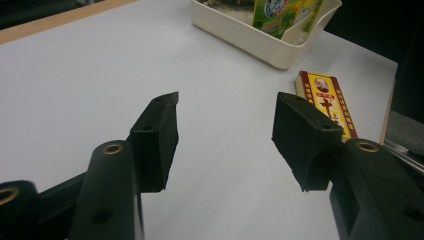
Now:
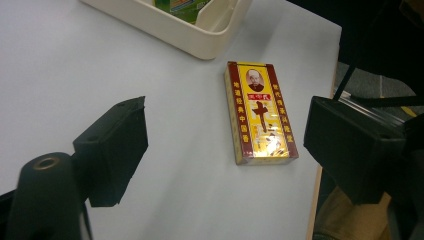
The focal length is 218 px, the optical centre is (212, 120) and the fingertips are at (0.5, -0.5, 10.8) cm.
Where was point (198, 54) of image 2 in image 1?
[277, 64]
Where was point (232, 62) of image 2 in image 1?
[303, 71]
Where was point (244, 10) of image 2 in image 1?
[315, 37]
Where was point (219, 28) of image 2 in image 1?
[297, 44]
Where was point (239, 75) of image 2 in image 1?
[309, 80]
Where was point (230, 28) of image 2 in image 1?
[305, 46]
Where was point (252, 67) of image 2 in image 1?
[319, 76]
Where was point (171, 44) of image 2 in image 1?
[256, 56]
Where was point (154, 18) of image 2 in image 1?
[249, 35]
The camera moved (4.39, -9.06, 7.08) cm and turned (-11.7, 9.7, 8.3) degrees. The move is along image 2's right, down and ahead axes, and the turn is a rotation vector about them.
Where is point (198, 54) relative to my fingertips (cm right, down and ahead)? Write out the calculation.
Match in image 1: (277, 64)
Lens distortion: small
With the camera's turn undone = (277, 64) rotated by (11.7, -9.7, -8.3) degrees = (230, 9)
Parallax in y = 9 - 54 = -45 px
Pixels from centre = 9 - 120 = -111 px
Depth = (focal length · move down - pixels from centre · move ahead) / parallax = (218 · (-9.06) - (-111) · 7.08) / (-45) = (-1975.08 - (-785.88)) / (-45) = -1189.2 / (-45) = 26.4 cm
Right of the camera = (x - centre x) · depth / focal length = (198 - 212) · 26.4 / 218 = -1.7 cm
Down from the camera = (y - centre y) · depth / focal length = (54 - 120) · 26.4 / 218 = -8.0 cm
Offset = (right, down, depth) - fingertips = (-1.7, -8.0, 26.4) - (0.5, -0.5, 10.8) = (-2.2, -7.5, 15.6) cm
Is that point where the fingertips would close? no
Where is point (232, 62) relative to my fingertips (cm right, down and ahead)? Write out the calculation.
Match in image 1: (303, 71)
Lens distortion: small
With the camera's turn undone = (303, 71) rotated by (11.7, -9.7, -8.3) degrees = (256, 15)
Parallax in y = 15 - 62 = -47 px
Pixels from centre = 15 - 120 = -105 px
Depth = (focal length · move down - pixels from centre · move ahead) / parallax = (218 · (-9.06) - (-105) · 7.08) / (-47) = (-1975.08 - (-743.4)) / (-47) = -1231.68 / (-47) = 26.2 cm
Right of the camera = (x - centre x) · depth / focal length = (232 - 212) · 26.2 / 218 = 2.4 cm
Down from the camera = (y - centre y) · depth / focal length = (62 - 120) · 26.2 / 218 = -7.0 cm
Offset = (right, down, depth) - fingertips = (2.4, -7.0, 26.2) - (0.5, -0.5, 10.8) = (1.9, -6.5, 15.4) cm
Is that point where the fingertips would close? no
